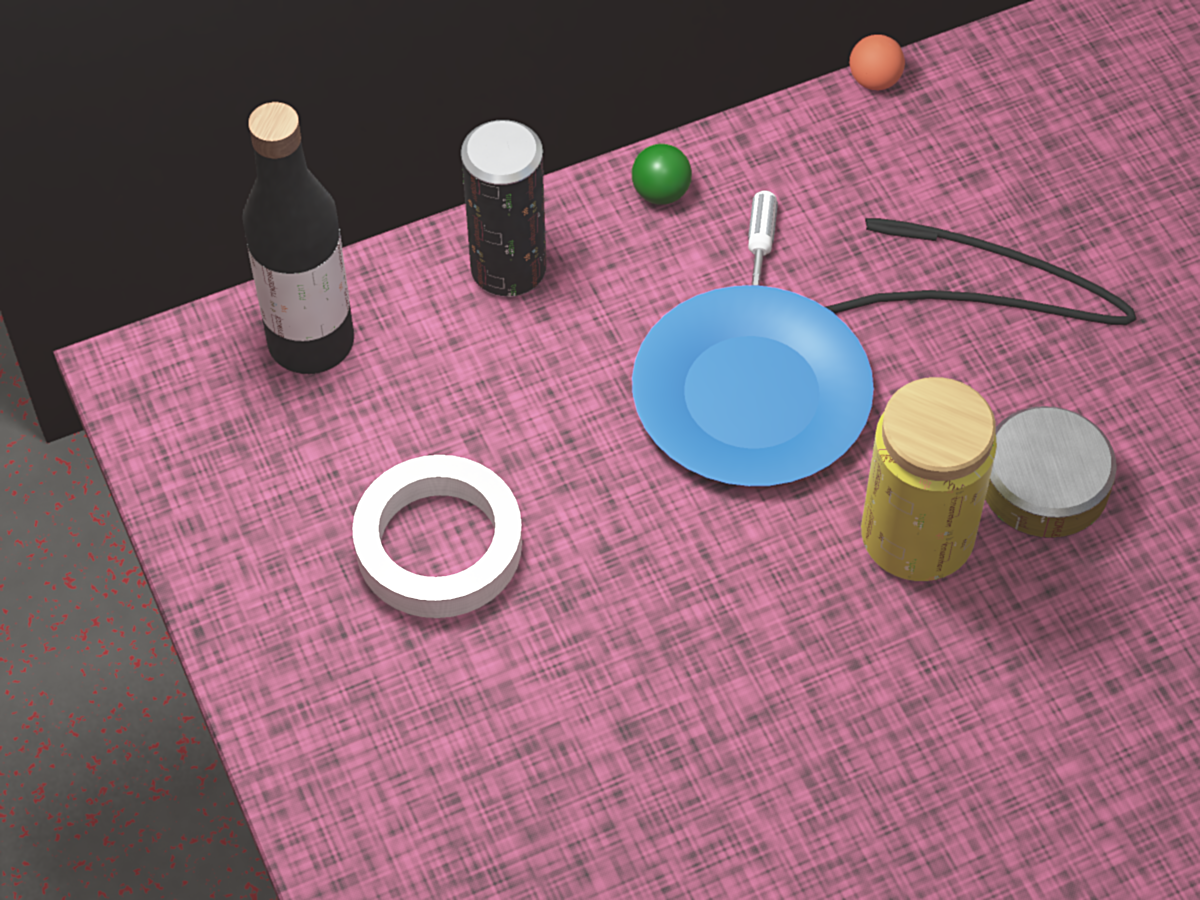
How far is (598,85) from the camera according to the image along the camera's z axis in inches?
93.50

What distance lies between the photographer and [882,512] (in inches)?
63.60

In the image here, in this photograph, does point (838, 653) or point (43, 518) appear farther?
point (43, 518)

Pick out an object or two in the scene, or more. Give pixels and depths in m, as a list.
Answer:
- can [505, 207]: 1.697 m
- bottle [295, 250]: 1.636 m

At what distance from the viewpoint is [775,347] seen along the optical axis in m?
1.759

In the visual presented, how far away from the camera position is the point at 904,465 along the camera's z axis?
1561 mm

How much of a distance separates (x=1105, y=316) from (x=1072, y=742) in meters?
0.323

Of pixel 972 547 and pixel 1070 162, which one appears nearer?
pixel 972 547

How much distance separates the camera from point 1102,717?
1613 mm

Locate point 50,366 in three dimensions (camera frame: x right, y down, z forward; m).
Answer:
(-0.502, -0.076, 2.359)

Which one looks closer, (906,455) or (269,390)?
(906,455)

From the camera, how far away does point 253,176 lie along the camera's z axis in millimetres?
2268

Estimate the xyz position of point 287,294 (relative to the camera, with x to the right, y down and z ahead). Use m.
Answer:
(-0.203, -0.101, 1.675)

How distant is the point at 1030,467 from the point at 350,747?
0.471 metres

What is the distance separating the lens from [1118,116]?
1871mm

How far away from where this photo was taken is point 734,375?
68.76 inches

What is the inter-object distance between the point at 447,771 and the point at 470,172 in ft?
1.276

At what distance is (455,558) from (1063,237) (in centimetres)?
49.3
